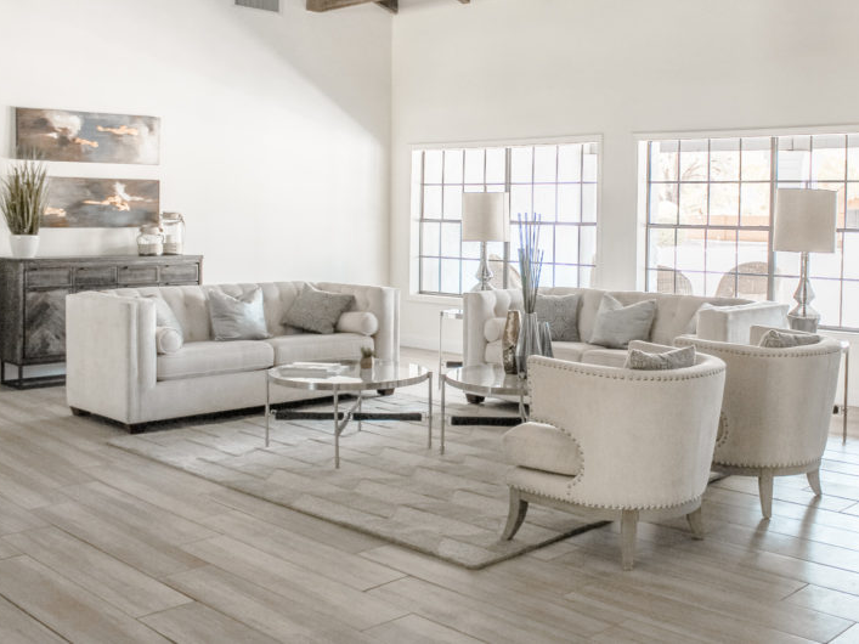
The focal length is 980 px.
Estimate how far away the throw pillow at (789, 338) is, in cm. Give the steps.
Opposite edges: (761, 338), (820, 342)
True size ≈ 29.4 cm
Size in pixels = sqrt((820 - 761)^2 + (342 - 338)^2) = 59 px
Distance from the camera = focal length * true size / size in pixels = 980 * 29.4 / 59 = 488.3 cm
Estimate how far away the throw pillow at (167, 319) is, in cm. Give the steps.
Opposite edges: (161, 296), (183, 337)
True size ≈ 30.5 cm
Size in pixels = sqrt((183 - 161)^2 + (337 - 296)^2) = 47 px
Distance from the camera = focal length * true size / size in pixels = 980 * 30.5 / 47 = 636.0 cm
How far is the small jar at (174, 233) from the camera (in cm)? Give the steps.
Opposite edges: (172, 211), (172, 254)
True size ≈ 37.7 cm
Size in pixels = 254 - 211 = 43 px
Distance from the camera = focal length * true size / size in pixels = 980 * 37.7 / 43 = 859.2 cm
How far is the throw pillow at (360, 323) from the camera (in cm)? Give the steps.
Opposite edges: (338, 321), (378, 327)
True size ≈ 30.1 cm
Size in pixels = sqrt((378 - 338)^2 + (327 - 321)^2) = 40 px
Distance from the camera = focal length * true size / size in pixels = 980 * 30.1 / 40 = 737.5 cm
